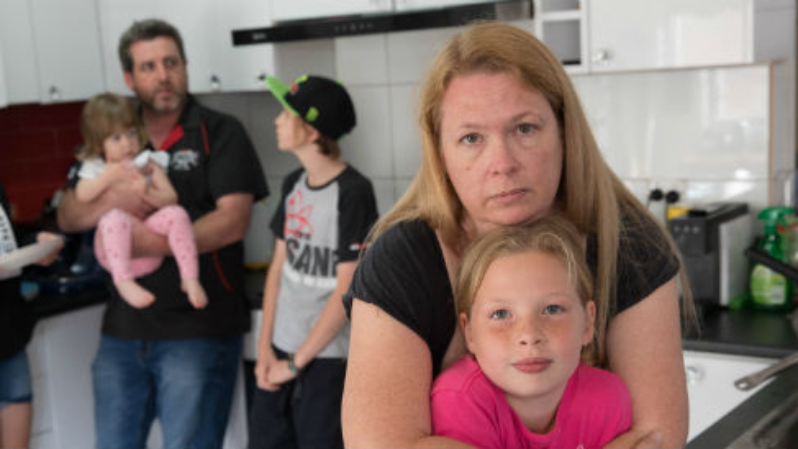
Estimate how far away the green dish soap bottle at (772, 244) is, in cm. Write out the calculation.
Endpoints: (770, 206), (769, 310)
Physical size: about 28.4 cm
Size in pixels = sqrt((770 - 769)^2 + (310 - 206)^2) = 104 px
Focal length: about 1040 px
Depth = focal length * physical size / size in pixels = 1040 * 28.4 / 104 = 284.0 cm
